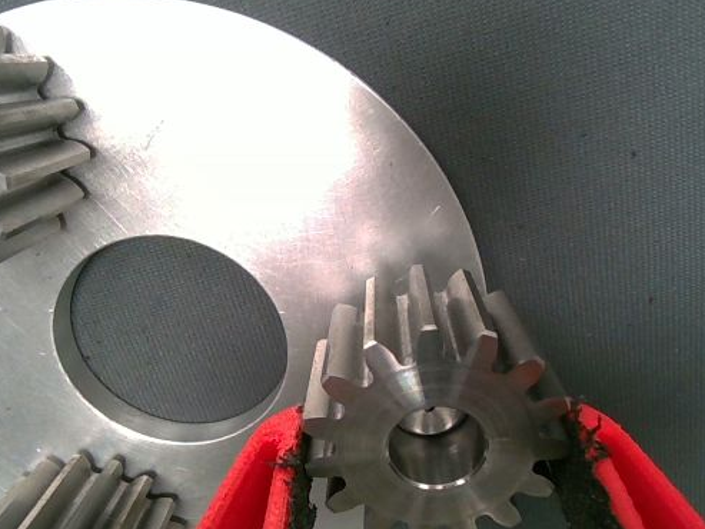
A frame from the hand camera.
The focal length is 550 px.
Identify the one closer to the camera: the point at [143, 129] or the point at [188, 512]. Reply in plain English.

In the comparison between the point at [143, 129] and the point at [188, 512], the closer to the camera is the point at [143, 129].

Quick one: the point at [525, 469] nearer the lens than the point at [389, 93]?

Yes

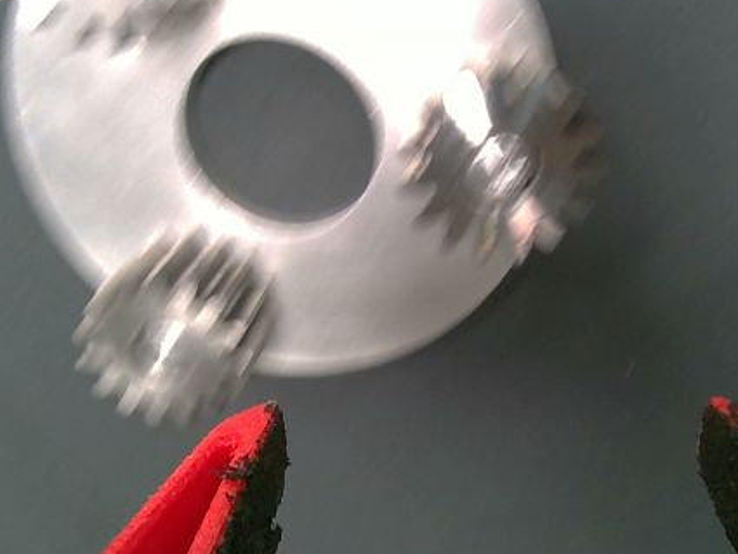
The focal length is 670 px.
Identify the one closer to the camera: the point at [594, 464] or the point at [63, 105]. Reply in plain English.

In the comparison between the point at [594, 464] and the point at [63, 105], the closer to the camera is the point at [63, 105].

Quick one: the point at [101, 257] nearer the lens than the point at [462, 105]?

No

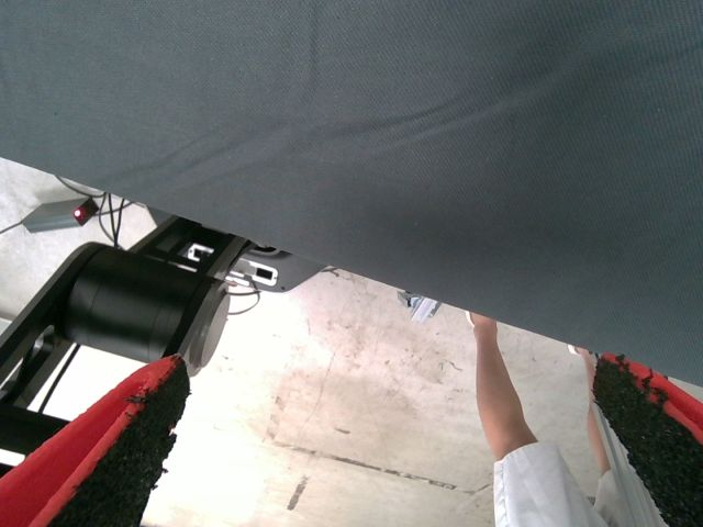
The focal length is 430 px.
Identify the one closer to the camera: the point at [669, 45] or the point at [342, 361]. Reply in plain English.

In the comparison between the point at [669, 45] and the point at [342, 361], the closer to the camera is the point at [669, 45].

Quick one: the point at [270, 317] nearer the lens than the point at [133, 109]?

No

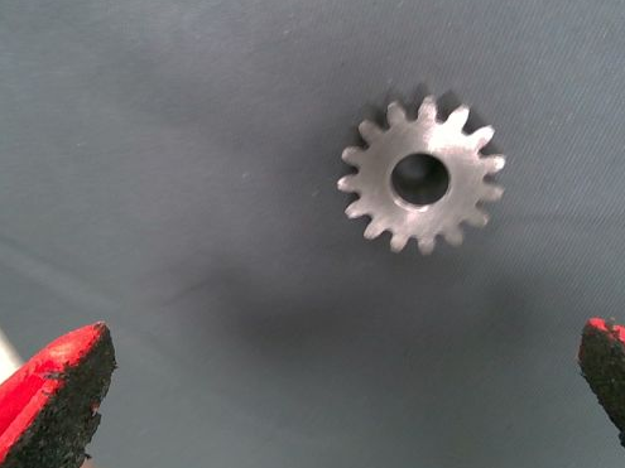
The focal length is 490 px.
Identify the one closer to the camera: the point at [336, 196] or the point at [34, 456]. Reply in plain English.

In the comparison between the point at [336, 196] and the point at [34, 456], the closer to the camera is the point at [34, 456].

Quick one: the point at [287, 329] nearer the lens than the point at [414, 160]?

No

